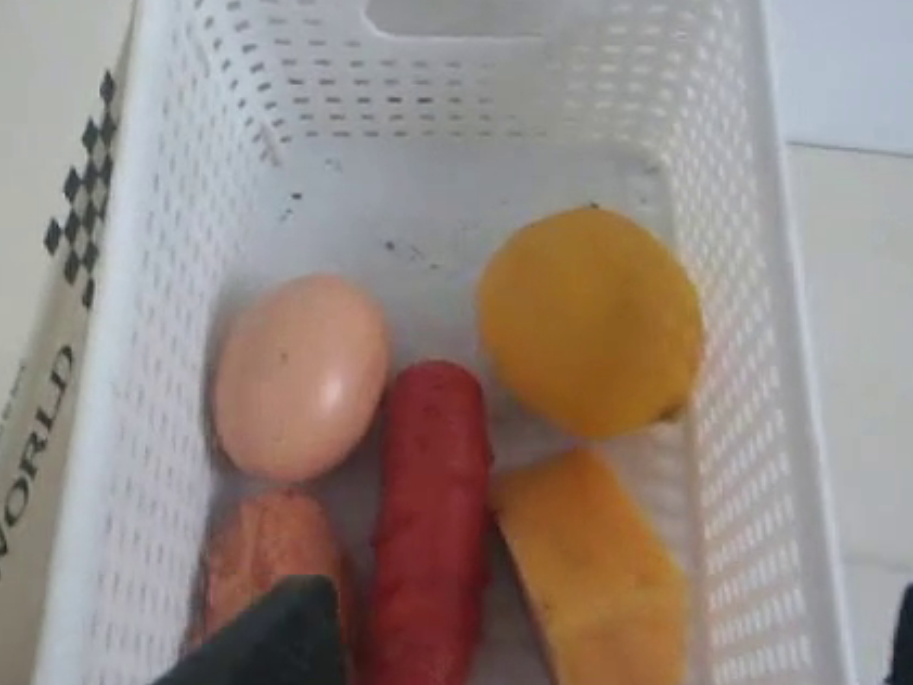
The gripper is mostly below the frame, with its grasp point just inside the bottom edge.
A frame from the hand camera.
1. gap between jaw tips and the sausage at pixel (436, 456), in inches? Tell me briefly.
Roughly 6.2 inches.
2. Distance of the white lattice basket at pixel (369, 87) from the gripper fingertips, in inches? Tell me briefly.
About 9.2 inches straight-line.
3. What is the separation between the fingertips and the egg at pixel (306, 347), in inches? Tell me briefly.
Around 6.7 inches to the egg at pixel (306, 347).
